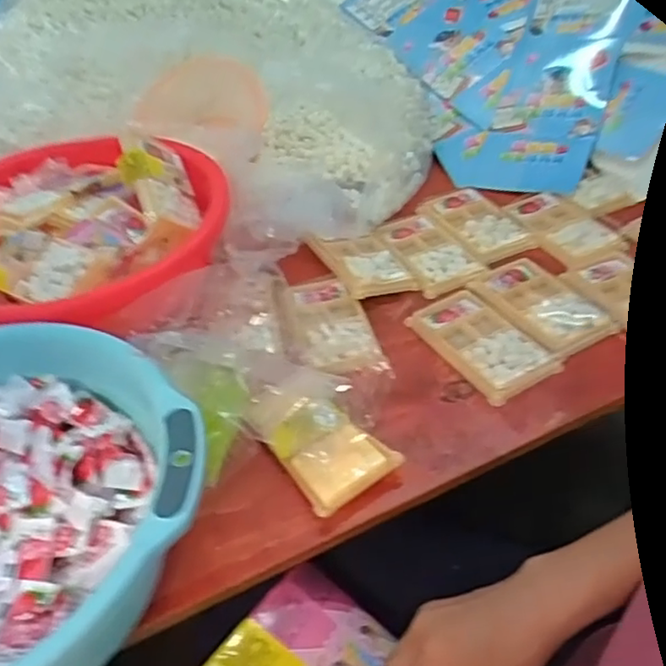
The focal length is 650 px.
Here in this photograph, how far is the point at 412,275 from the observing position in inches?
26.97

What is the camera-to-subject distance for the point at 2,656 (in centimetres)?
39.2

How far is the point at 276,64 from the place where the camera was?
84.8 cm

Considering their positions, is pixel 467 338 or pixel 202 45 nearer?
pixel 467 338

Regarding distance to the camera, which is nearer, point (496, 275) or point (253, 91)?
point (496, 275)

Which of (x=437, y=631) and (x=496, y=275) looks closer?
(x=437, y=631)

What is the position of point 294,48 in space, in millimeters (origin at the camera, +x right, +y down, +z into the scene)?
(-53, -394, 902)

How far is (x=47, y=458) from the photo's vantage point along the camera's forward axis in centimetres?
48.8

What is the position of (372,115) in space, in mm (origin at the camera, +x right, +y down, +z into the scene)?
(52, -289, 865)

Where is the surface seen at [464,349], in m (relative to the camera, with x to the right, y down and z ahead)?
(0.122, 0.015, 0.602)

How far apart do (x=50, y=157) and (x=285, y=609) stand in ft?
1.819

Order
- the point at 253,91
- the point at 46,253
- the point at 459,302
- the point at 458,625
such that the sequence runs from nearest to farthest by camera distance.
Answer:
the point at 458,625 → the point at 46,253 → the point at 459,302 → the point at 253,91

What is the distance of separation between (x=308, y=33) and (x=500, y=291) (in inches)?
20.34

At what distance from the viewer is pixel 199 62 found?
2.682ft

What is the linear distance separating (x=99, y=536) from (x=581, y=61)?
0.804 metres

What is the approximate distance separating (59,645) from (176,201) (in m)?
0.426

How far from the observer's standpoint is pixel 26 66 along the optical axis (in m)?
0.812

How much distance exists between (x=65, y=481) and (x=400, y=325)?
0.339 metres

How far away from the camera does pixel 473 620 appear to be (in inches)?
15.06

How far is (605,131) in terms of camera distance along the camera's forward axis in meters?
0.799

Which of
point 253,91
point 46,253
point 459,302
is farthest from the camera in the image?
point 253,91

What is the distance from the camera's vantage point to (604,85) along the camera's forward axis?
2.694 feet

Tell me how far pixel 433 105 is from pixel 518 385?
48.9 cm
